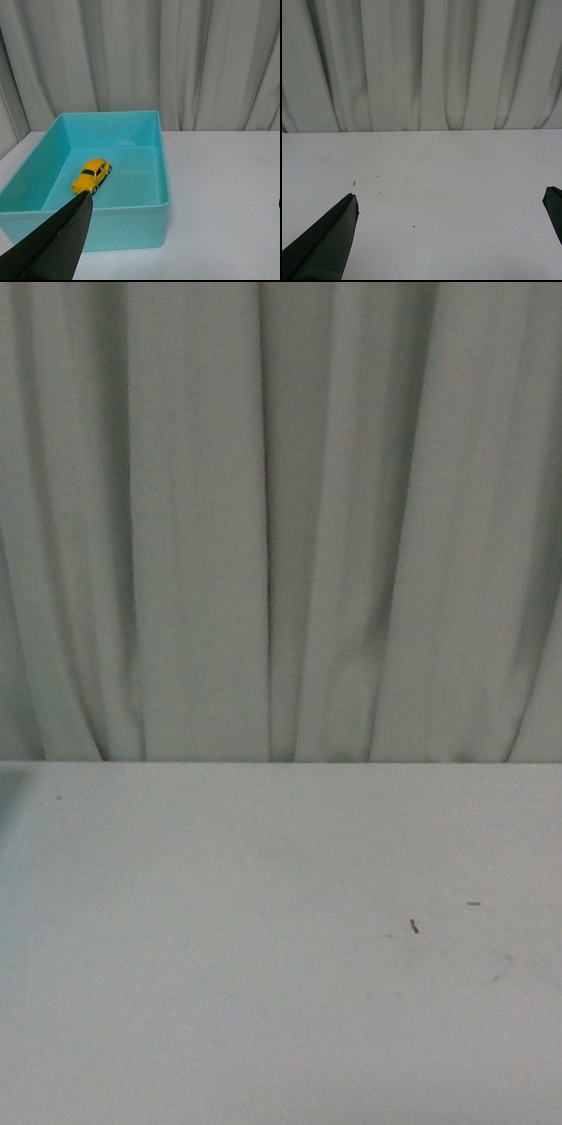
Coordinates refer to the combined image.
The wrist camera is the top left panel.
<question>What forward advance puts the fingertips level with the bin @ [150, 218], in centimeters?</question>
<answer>Roughly 14.0cm.</answer>
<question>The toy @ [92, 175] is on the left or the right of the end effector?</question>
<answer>It's left for the toy @ [92, 175].</answer>
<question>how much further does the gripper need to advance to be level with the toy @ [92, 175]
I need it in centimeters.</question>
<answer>The toy @ [92, 175]: 28.3cm.</answer>
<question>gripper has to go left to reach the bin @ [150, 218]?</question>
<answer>Yes</answer>
